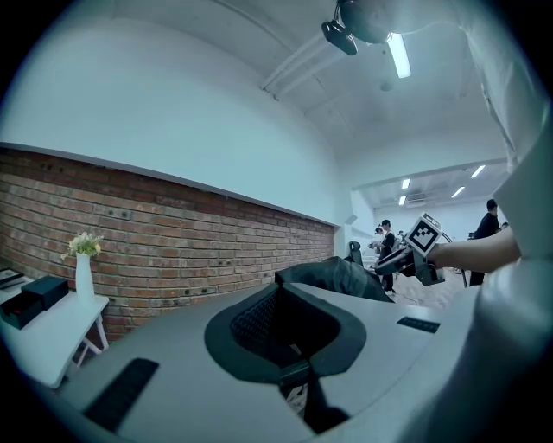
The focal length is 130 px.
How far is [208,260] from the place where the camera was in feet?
2.502

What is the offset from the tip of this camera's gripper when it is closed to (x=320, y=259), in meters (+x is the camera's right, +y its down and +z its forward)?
(0.605, 0.488, 1.632)

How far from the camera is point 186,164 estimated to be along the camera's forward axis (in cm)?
61.2

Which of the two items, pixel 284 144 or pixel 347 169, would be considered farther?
pixel 347 169

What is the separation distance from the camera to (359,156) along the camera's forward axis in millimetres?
2048

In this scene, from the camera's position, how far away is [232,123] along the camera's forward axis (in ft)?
2.718

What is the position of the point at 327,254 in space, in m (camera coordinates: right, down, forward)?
(0.759, 0.523, 1.888)

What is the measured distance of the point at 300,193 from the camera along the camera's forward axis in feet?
4.386

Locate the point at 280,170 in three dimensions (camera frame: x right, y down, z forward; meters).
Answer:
(0.028, -0.458, 1.152)

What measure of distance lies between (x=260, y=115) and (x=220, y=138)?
0.559 metres

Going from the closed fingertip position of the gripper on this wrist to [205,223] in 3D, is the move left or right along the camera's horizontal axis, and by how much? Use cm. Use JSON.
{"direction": "left", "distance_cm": 47.0}

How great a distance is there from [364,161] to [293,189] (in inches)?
69.94

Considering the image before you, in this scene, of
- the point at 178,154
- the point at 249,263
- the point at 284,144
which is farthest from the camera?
the point at 284,144

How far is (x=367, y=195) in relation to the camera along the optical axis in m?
3.780

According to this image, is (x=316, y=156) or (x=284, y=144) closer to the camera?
(x=284, y=144)

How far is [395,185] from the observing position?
126.55 inches

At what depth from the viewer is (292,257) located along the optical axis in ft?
4.335

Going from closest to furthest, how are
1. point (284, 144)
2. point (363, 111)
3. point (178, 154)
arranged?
1. point (178, 154)
2. point (284, 144)
3. point (363, 111)

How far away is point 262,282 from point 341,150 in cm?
271.7

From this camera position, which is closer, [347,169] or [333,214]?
[333,214]

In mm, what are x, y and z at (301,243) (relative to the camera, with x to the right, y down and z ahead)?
(282, 262, 1463)

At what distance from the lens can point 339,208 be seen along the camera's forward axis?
2.090m

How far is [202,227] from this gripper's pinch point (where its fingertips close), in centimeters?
80.9

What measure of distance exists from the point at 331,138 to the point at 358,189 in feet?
3.599

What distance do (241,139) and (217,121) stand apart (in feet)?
0.729

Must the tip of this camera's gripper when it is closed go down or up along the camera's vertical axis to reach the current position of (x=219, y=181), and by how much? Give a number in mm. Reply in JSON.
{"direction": "up", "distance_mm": 298}

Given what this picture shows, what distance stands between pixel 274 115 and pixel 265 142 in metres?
0.455
